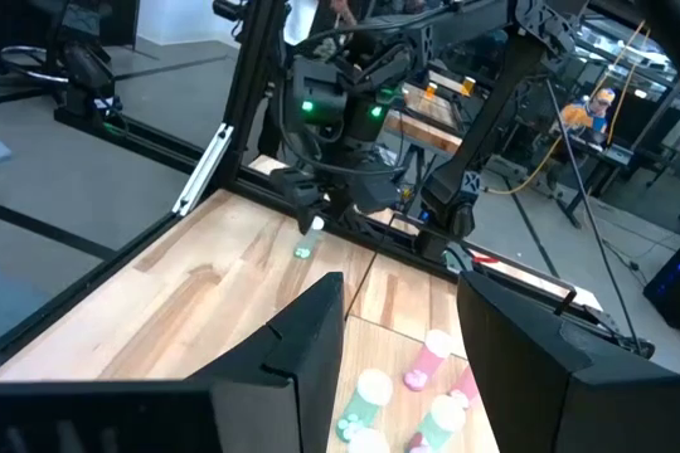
Homework: given the wrist camera view, must the robot's hand move up or down to point directly at the white cap near x=375, y=385? down
Work out how much the end effector should move sideways and vertically to point at the pink bottle near x=437, y=347. Use cm. right 5.0 cm; down 18.3 cm
Distance from the jaw tips to the pink bottle near x=437, y=347 along the approach axis? Use cm. 21.6 cm
Give the horizontal offset in the image from the fingertips to the white cap near x=375, y=385. Use cm. left 0.7 cm
